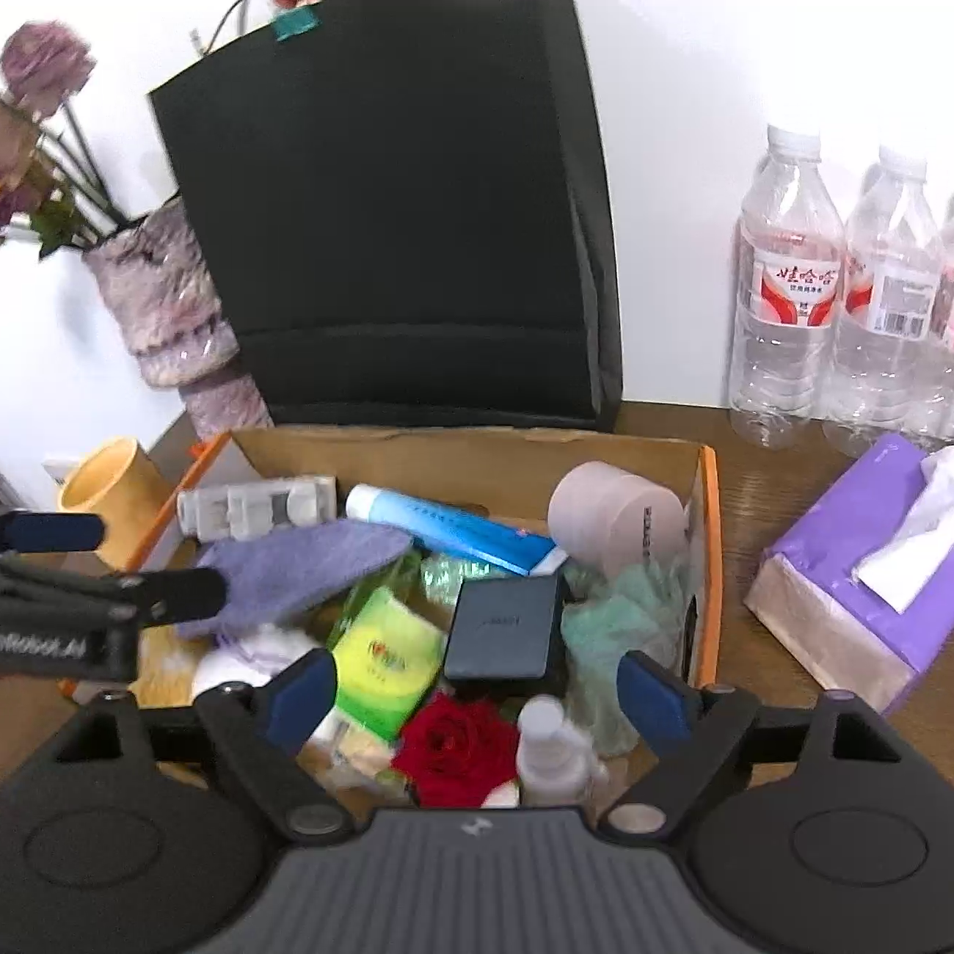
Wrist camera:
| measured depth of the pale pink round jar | 252mm |
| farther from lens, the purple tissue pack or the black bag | The black bag |
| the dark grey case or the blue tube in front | The dark grey case |
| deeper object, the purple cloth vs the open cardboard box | The purple cloth |
